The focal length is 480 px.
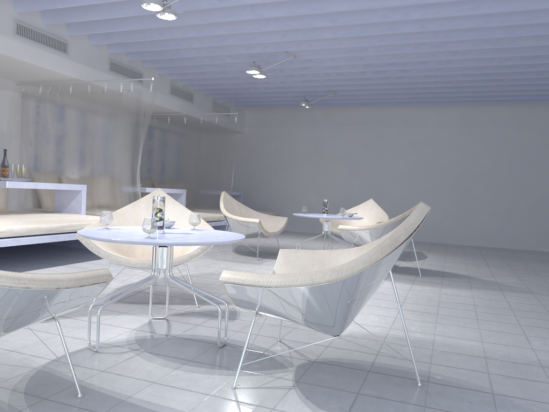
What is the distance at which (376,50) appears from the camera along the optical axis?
18.4ft

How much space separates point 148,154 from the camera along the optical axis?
7967mm

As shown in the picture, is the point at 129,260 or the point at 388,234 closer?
the point at 388,234

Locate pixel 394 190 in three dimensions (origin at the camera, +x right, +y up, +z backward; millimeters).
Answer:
(2280, 301, -9048)

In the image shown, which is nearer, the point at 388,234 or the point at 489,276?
the point at 388,234

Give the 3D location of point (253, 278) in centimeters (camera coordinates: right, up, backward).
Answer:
(-7, -26, -170)

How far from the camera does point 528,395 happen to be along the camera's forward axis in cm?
193

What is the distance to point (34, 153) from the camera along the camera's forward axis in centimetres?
587

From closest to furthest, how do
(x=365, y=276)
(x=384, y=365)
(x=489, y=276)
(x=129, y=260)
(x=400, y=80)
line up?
(x=365, y=276) < (x=384, y=365) < (x=129, y=260) < (x=489, y=276) < (x=400, y=80)

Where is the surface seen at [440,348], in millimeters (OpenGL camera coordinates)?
(866, -743, -2472)

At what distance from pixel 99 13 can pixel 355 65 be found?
3.26 m

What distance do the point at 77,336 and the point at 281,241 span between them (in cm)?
530

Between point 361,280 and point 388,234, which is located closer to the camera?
point 361,280

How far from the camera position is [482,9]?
423 centimetres

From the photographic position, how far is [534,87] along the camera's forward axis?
22.6ft

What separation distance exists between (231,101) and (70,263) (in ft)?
18.3

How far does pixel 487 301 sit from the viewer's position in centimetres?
372

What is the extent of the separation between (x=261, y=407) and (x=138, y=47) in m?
5.29

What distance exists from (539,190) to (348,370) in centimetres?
748

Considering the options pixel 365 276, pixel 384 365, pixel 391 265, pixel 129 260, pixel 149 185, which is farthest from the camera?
pixel 149 185

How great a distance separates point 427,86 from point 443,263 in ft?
9.06

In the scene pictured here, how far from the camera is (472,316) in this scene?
3.21 metres

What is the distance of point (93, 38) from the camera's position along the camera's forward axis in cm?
575
